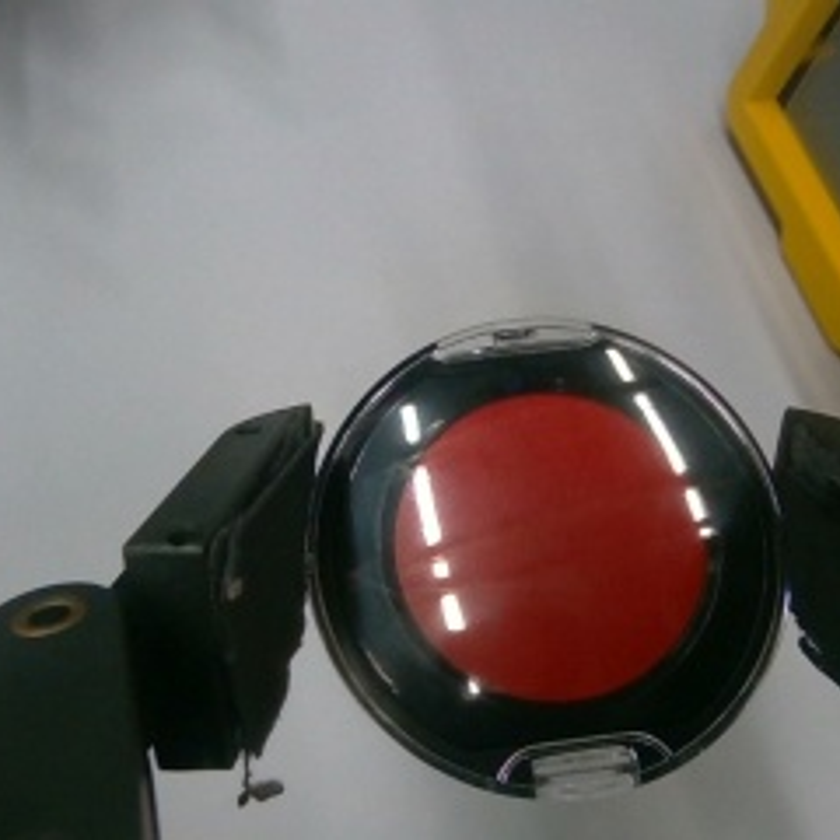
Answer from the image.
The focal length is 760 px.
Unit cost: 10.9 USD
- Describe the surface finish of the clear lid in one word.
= Glossy
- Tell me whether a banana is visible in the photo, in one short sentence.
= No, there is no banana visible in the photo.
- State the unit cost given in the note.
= 10.9 USD
- What's the depth to the compact at 551,554? Give it in meters. Number only.
= 0.082
- Would a 0.023 meters slot accommodate the compact at 551,554 widthwise?
= no
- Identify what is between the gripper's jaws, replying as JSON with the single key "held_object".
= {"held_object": "round black case with a clear lid and a red center"}
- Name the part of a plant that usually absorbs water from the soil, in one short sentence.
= The roots usually absorb water from the soil.
